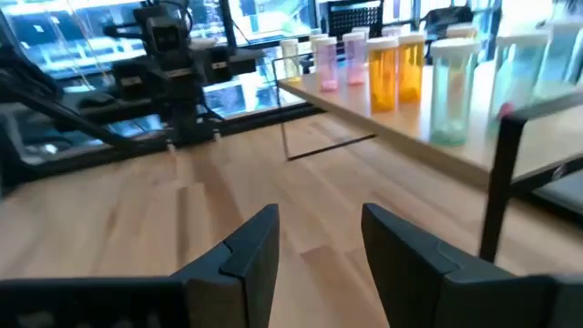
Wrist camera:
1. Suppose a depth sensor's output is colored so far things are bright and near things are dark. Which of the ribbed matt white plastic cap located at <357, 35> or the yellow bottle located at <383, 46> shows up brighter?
the ribbed matt white plastic cap
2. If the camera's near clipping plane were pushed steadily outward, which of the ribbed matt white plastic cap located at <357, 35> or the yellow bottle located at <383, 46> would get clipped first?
the yellow bottle
